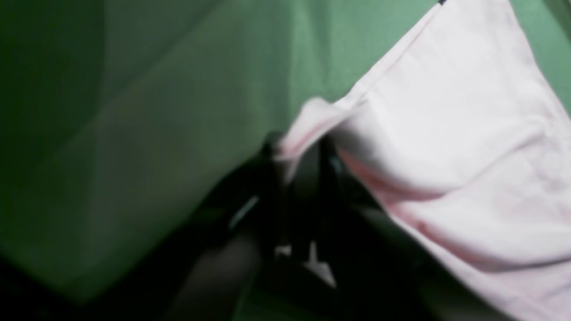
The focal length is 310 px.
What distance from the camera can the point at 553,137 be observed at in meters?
0.386

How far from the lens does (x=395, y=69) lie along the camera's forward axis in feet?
1.057

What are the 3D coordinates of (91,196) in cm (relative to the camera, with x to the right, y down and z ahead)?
(-12.9, 2.4, 20.6)

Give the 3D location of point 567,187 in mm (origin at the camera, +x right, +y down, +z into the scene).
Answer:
(359, 34, 378)

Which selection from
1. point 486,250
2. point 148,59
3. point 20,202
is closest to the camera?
point 20,202

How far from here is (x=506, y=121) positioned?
360 mm

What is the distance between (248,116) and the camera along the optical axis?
258 millimetres

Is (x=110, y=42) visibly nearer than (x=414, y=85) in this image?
Yes

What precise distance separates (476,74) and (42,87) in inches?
16.43

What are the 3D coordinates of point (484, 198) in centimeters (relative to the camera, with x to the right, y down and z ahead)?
(21.3, 4.1, 32.3)

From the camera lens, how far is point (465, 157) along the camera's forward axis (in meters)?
0.326

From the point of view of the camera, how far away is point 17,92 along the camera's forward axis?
204 mm

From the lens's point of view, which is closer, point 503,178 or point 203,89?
point 203,89

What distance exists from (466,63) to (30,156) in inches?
16.59

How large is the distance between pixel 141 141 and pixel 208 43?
0.098 metres

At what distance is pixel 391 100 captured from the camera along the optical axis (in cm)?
31.1

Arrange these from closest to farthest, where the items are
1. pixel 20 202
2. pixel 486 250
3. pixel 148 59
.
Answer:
pixel 20 202, pixel 148 59, pixel 486 250

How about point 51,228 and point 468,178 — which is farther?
point 468,178

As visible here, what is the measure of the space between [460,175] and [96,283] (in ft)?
1.092

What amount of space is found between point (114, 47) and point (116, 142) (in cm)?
7.3

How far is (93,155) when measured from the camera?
21.1 cm

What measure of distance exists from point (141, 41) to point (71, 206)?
13.1 centimetres

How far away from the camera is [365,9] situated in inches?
13.06
